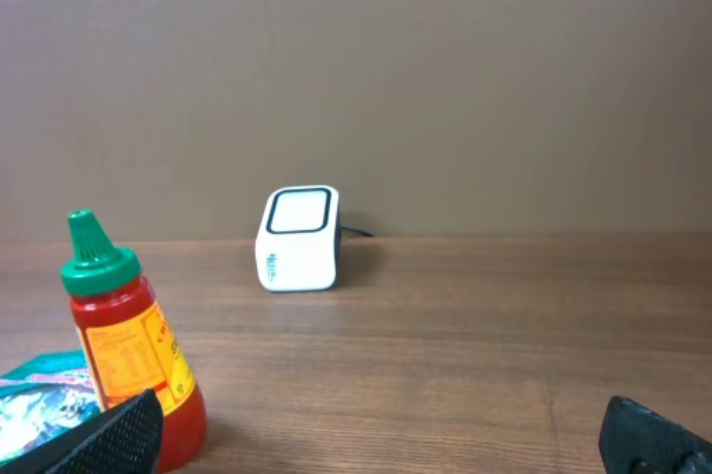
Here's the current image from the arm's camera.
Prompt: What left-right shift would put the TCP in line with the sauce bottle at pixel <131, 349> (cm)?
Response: 14.8 to the left

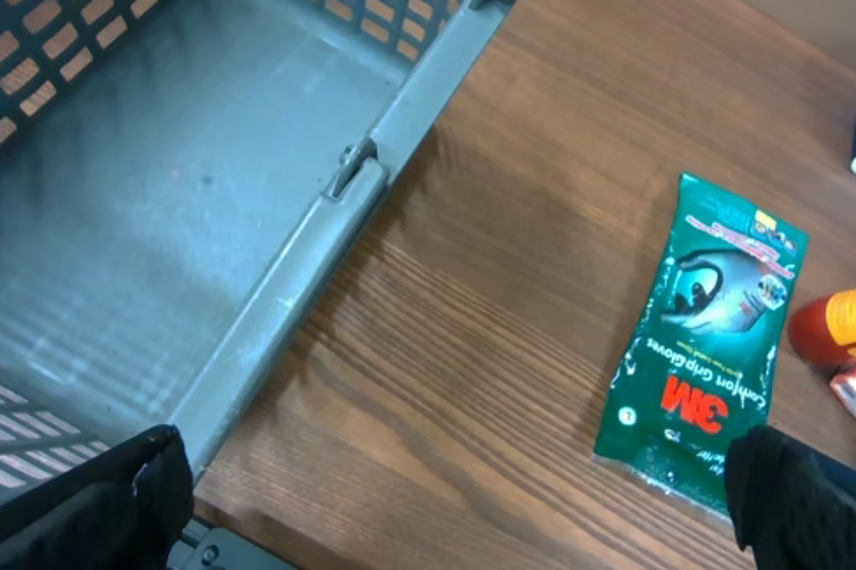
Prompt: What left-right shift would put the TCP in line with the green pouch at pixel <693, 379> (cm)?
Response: 18.9 to the right

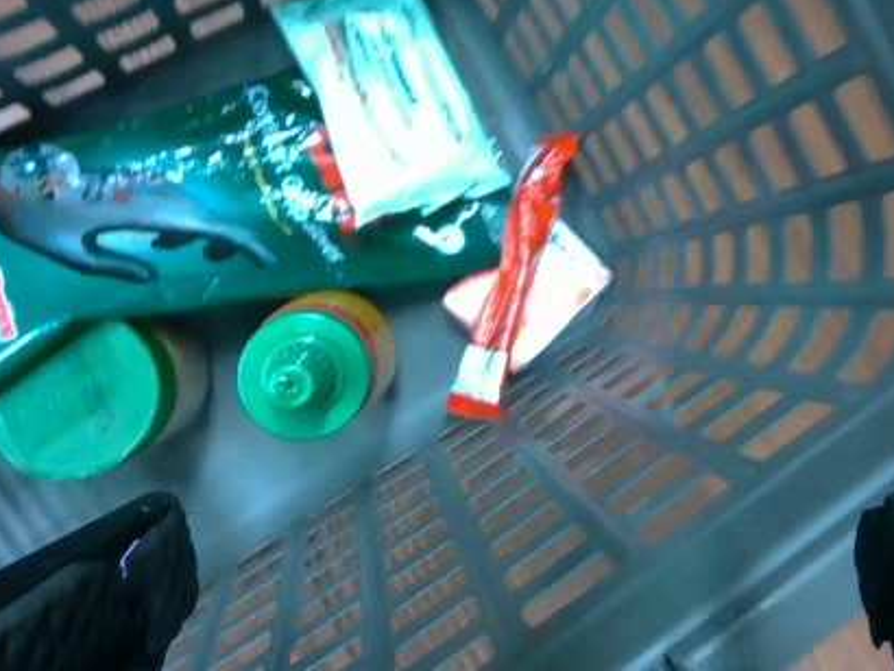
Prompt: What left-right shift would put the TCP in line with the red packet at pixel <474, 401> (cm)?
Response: 2.9 to the left

